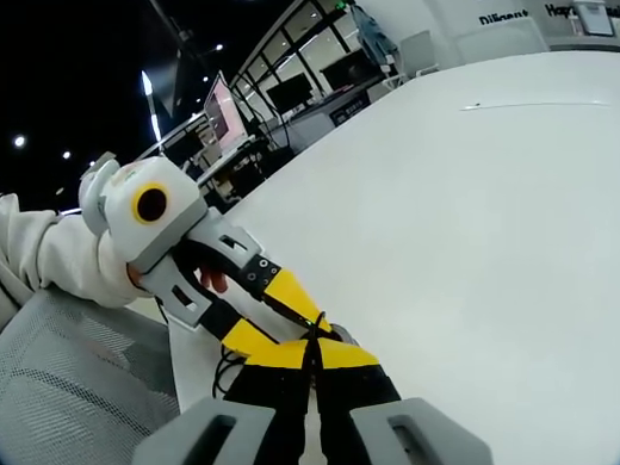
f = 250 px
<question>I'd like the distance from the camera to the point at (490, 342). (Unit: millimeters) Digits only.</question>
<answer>99</answer>
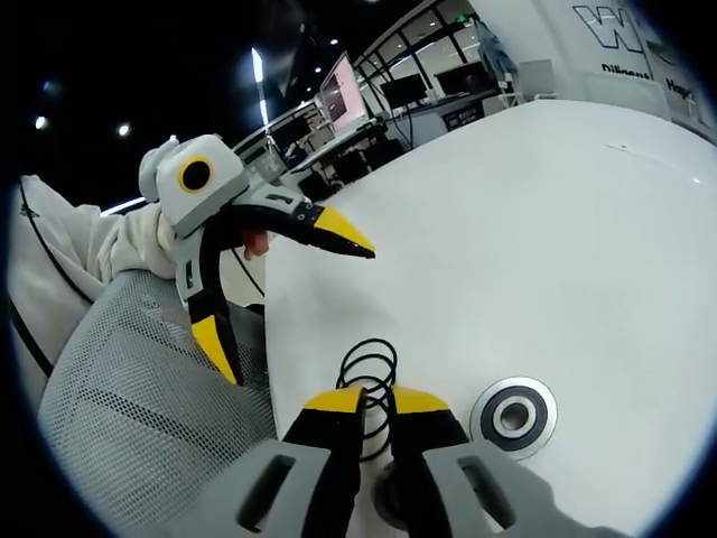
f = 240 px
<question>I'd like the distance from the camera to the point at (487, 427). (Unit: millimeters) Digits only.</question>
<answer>79</answer>
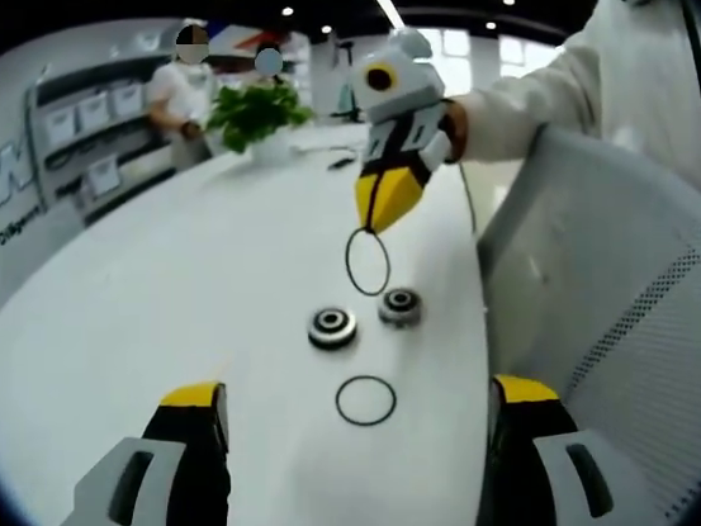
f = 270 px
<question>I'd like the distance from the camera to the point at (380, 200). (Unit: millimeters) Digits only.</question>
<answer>177</answer>
